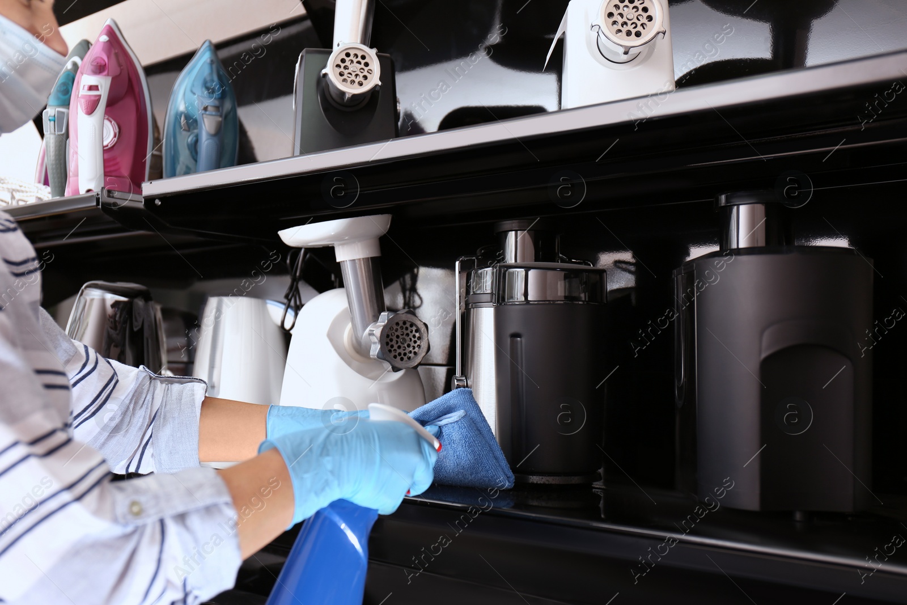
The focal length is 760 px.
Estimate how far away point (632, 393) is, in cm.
120.6
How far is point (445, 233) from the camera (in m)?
1.386
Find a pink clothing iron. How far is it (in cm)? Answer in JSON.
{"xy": [110, 119], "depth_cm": 151.0}
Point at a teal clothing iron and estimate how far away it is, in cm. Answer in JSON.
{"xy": [202, 118], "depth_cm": 145.6}
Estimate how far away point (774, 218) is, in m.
0.935
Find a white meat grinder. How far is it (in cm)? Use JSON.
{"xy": [353, 328], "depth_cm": 127.0}
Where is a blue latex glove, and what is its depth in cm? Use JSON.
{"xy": [355, 466], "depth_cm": 85.3}
